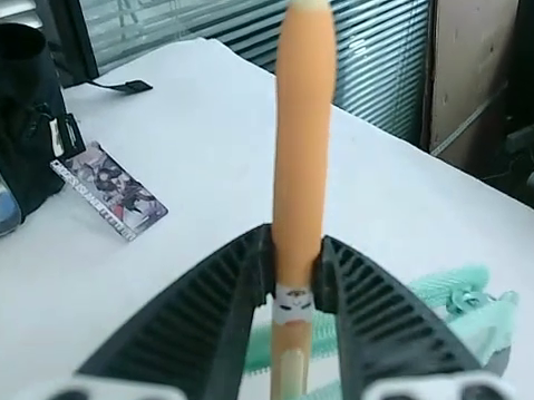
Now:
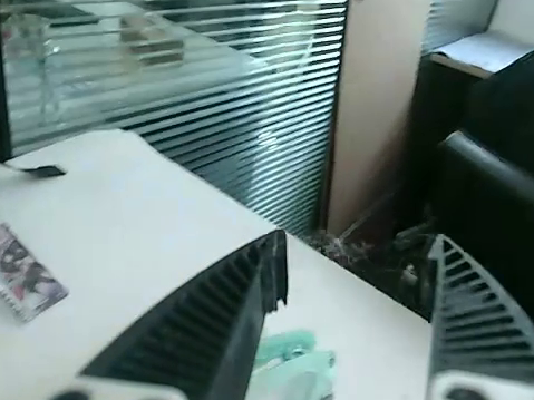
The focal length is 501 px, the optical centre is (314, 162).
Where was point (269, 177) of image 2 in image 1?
[361, 83]
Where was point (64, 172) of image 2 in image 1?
[150, 86]
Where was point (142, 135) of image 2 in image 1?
[226, 43]
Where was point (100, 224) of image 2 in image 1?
[192, 138]
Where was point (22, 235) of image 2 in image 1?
[114, 153]
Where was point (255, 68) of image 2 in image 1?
out of view
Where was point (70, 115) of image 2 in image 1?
[150, 26]
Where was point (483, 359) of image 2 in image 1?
on the gripper
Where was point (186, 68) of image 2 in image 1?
out of view
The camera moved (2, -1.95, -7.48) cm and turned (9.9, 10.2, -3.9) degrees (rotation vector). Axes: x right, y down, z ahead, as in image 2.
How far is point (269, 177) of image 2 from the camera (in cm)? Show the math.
Match in image 1: (361, 83)
Lens distortion: small
With the camera's turn undone = (361, 83) rotated by (-9.9, -10.2, 3.9) degrees = (274, 171)
Shift in y = 171 − 177 = -6 px, too small to triangulate
Depth by eye ≈ 126.2 cm
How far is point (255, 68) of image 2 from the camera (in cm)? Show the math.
Match in image 1: out of view, so can't triangulate
Depth by eye ≈ 106.9 cm
